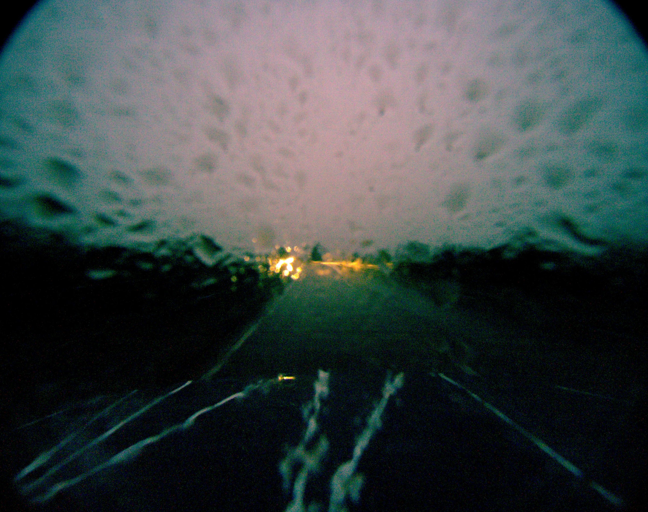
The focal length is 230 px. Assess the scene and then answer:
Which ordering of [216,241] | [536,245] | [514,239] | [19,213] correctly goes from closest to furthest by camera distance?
[19,213] < [536,245] < [514,239] < [216,241]

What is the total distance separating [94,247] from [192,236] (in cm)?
4486

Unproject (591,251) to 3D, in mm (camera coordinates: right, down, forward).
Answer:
(26408, -653, 22596)

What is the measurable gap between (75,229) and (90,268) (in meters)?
3.19

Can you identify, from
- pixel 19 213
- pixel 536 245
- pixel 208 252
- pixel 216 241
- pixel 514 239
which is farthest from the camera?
pixel 208 252

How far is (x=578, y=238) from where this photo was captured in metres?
22.9

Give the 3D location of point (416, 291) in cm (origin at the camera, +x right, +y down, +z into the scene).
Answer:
(402, 144, 1009)

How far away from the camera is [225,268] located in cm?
6619

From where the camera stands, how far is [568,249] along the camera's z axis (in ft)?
76.9

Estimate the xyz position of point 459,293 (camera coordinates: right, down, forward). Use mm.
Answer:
(5478, 1439, 9310)

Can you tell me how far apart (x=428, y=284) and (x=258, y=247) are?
8419 mm

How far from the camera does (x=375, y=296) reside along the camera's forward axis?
930cm

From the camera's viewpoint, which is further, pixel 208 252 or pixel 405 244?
pixel 208 252

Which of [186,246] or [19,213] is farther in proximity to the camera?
[186,246]

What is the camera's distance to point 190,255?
61642 millimetres

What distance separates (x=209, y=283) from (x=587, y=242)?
33.8m

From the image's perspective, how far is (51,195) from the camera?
1550 centimetres

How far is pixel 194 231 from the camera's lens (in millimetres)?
64152

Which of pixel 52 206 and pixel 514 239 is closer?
pixel 52 206

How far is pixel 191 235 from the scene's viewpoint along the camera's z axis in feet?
198

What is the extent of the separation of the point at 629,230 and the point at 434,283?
24639 millimetres

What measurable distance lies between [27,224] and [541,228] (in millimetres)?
47134

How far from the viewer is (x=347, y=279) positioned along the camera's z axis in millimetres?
16797
